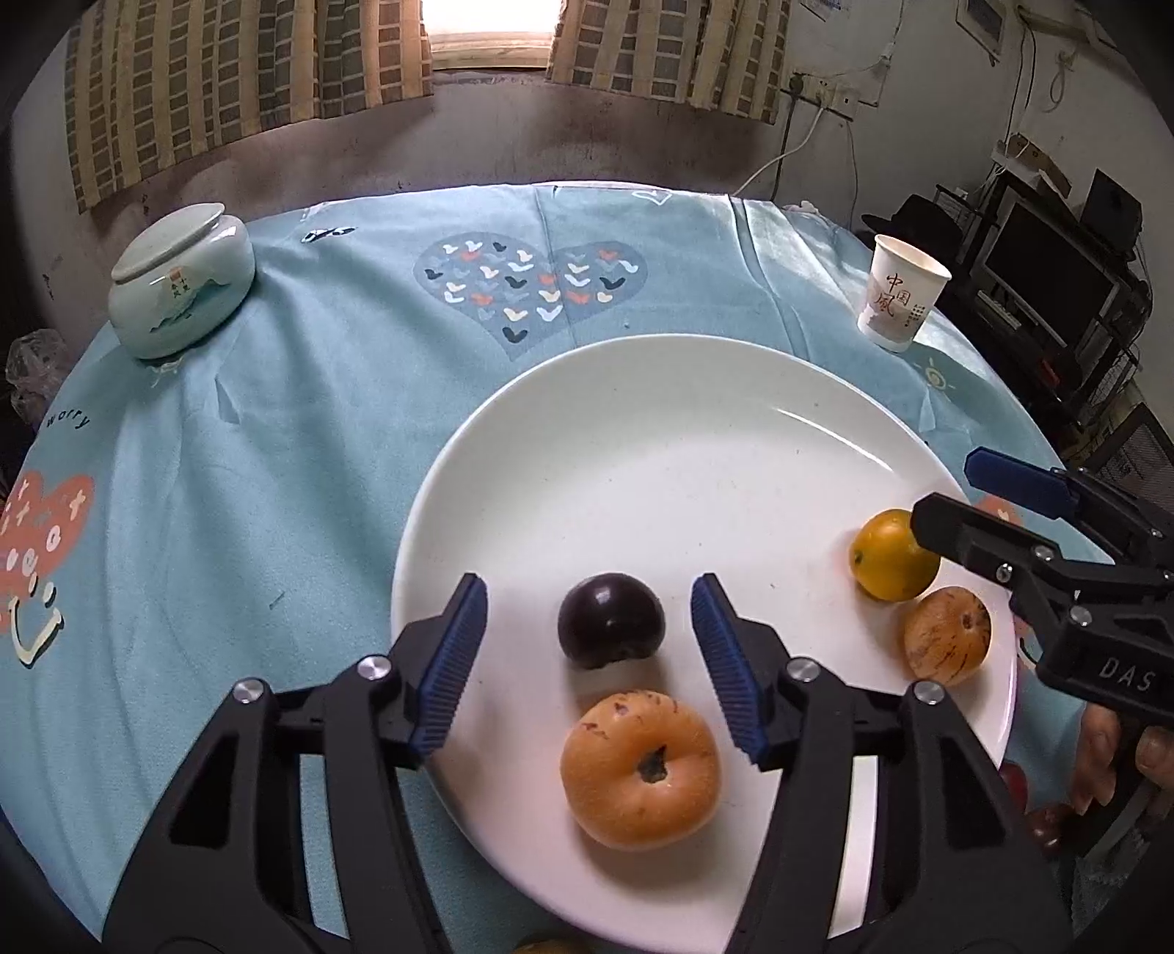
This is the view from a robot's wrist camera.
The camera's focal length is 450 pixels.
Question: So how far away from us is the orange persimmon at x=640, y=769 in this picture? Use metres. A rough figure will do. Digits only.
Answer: 0.09

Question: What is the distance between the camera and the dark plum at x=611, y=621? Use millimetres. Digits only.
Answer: 124

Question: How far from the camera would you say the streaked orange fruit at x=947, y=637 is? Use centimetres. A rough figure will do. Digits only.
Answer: 12

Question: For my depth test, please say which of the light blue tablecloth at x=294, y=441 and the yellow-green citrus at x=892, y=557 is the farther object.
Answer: light blue tablecloth

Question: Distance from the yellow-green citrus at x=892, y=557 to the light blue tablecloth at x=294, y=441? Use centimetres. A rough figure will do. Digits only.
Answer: 27

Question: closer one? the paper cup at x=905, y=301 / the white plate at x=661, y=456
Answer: white plate

